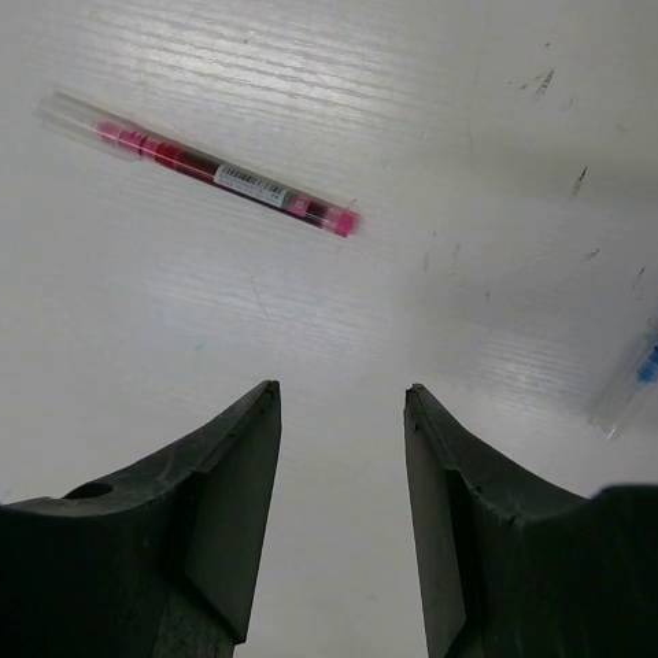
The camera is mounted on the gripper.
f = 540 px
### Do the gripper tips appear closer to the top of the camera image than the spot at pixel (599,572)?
Yes.

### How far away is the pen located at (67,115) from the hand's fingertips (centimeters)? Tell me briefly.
The gap between the jaw tips and the pen located at (67,115) is about 18.0 centimeters.

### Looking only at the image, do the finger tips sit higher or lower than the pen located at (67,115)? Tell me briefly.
In the image, the finger tips appear lower than the pen located at (67,115).

